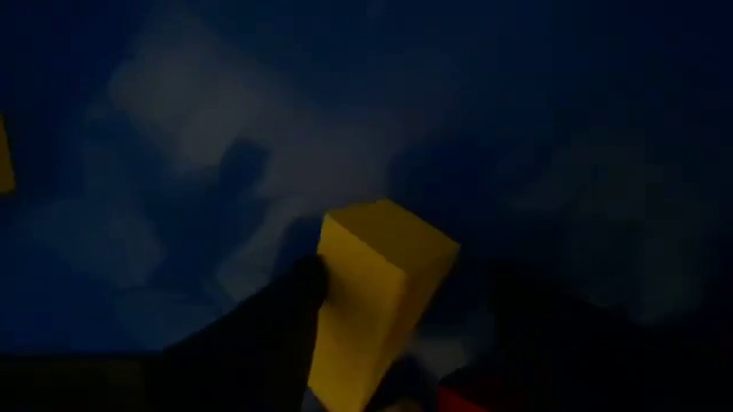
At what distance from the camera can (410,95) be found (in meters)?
0.113

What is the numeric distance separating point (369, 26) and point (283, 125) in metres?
0.041

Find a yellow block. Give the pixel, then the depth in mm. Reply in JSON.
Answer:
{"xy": [379, 299], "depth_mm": 91}

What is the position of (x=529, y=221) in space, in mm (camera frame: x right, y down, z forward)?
(48, 5, 109)

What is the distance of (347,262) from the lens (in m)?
0.095

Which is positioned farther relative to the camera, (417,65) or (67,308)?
(67,308)

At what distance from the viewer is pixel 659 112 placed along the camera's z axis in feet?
0.330

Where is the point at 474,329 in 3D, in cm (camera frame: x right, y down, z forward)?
(3.3, 3.8, 11.4)

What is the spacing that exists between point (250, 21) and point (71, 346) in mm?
138

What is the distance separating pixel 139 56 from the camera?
0.425ft

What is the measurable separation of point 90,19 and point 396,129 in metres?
0.116

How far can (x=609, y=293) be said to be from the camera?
0.347ft

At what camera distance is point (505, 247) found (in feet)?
0.362

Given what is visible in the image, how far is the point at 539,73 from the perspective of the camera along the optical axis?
106mm

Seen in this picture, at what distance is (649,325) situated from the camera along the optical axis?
4.11 inches

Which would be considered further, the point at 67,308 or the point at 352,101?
the point at 67,308

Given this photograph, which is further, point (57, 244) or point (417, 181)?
point (57, 244)
